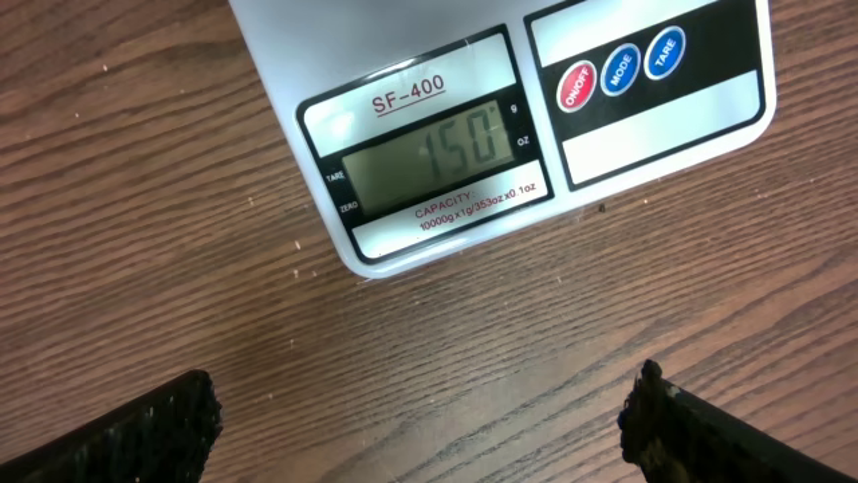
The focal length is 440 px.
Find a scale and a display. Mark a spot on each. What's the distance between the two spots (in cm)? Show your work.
Scale: at (477, 113), depth ≈ 13.5 cm
Display: at (409, 167), depth ≈ 13.9 cm
Gap across the image ≈ 2.7 cm
Depth gap = 13.9 - 13.5 = 0.4 cm
Straight-line distance = sqrt(gap across the image^2 + depth gap^2) = sqrt(2.7^2 + 0.4^2) = 2.7 cm
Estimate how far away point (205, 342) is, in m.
0.17
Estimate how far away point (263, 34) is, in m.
0.13
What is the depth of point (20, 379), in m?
0.17
